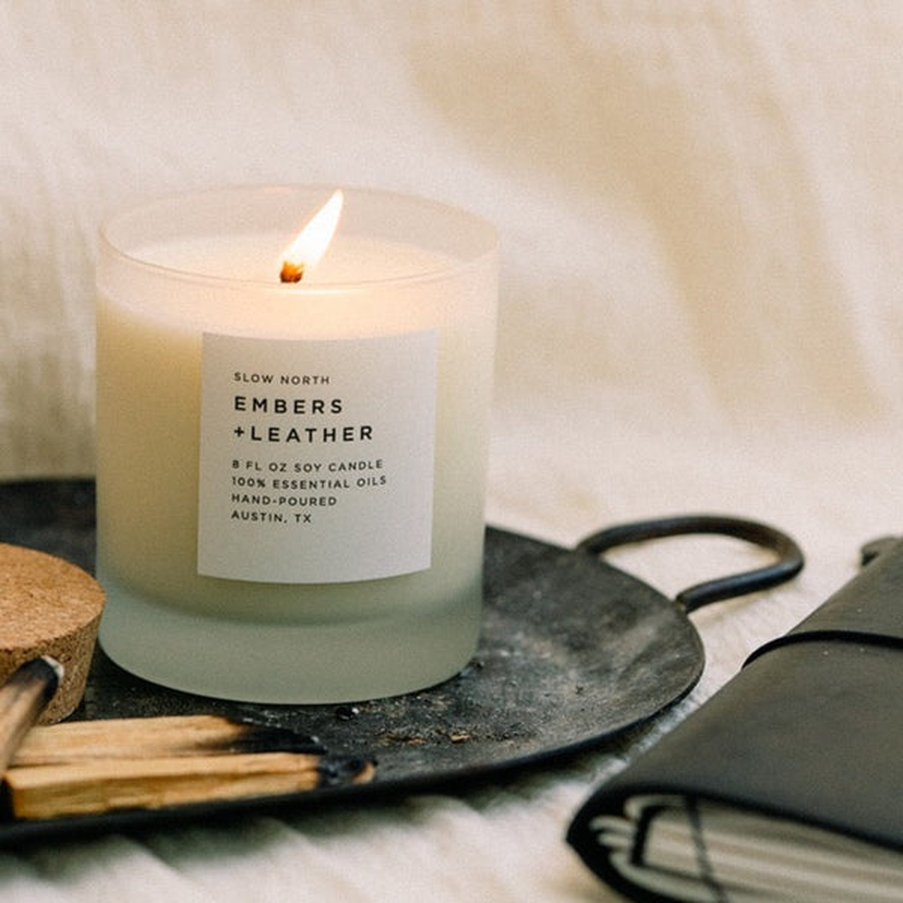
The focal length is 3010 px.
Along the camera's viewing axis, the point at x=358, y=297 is 23.1 in out.
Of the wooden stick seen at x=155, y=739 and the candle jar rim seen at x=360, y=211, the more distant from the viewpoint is the candle jar rim.
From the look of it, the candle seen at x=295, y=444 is 23.2 in from the camera.
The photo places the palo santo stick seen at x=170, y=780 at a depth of 21.2 in.
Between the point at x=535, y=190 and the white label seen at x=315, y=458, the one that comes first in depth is the white label seen at x=315, y=458.
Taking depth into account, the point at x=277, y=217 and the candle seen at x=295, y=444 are 3.1 in apart.
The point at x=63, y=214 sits 28.5 in from the camera.
